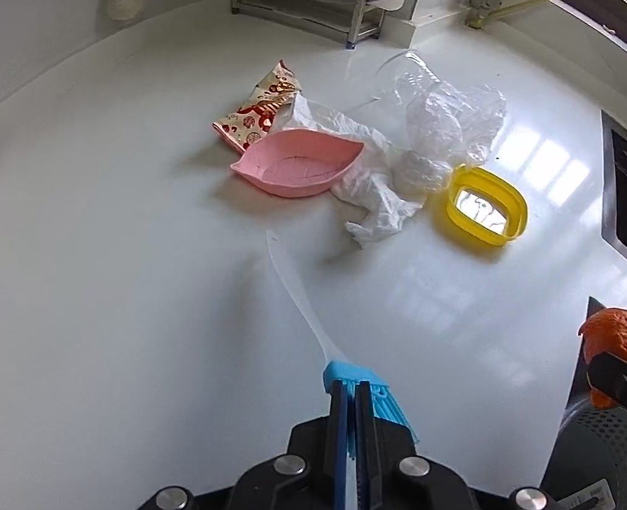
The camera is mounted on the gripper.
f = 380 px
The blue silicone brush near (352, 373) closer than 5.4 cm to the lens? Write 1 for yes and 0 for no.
0

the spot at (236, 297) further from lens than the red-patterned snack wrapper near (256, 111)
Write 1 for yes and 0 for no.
0

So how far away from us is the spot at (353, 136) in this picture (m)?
I'd estimate 0.306 m.

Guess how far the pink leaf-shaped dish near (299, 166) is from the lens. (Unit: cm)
The pink leaf-shaped dish near (299, 166) sits about 29.2 cm away.

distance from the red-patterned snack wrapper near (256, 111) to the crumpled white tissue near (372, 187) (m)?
It's about 0.119 m.

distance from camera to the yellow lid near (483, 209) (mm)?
Approximately 298 mm.

